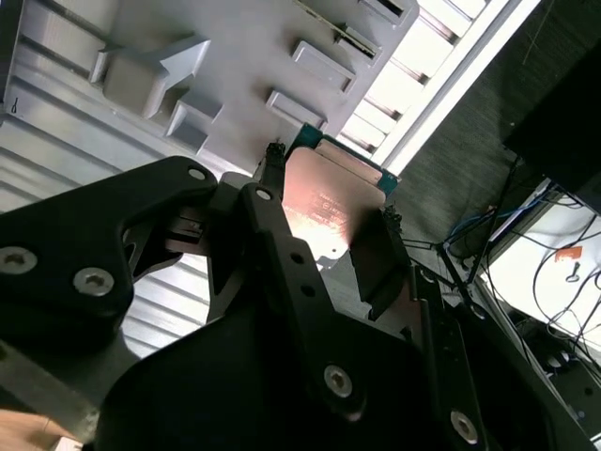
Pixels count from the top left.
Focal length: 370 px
In the real scene, the point at (160, 319) and the point at (506, 20) are separated by 0.512 m, point to point.
Depth comparison of the point at (60, 324) and the point at (519, 101): the farther is the point at (519, 101).
The Euclidean distance from the point at (146, 190) to the point at (519, 101) measures 1.368 m.
Of the point at (146, 190) and the point at (35, 164), the lower depth value goes to the point at (146, 190).
The distance between the lens and the point at (506, 20) is 0.316 m.
Ranking the point at (160, 319) and the point at (260, 156) by depth, the farther comes out as the point at (160, 319).
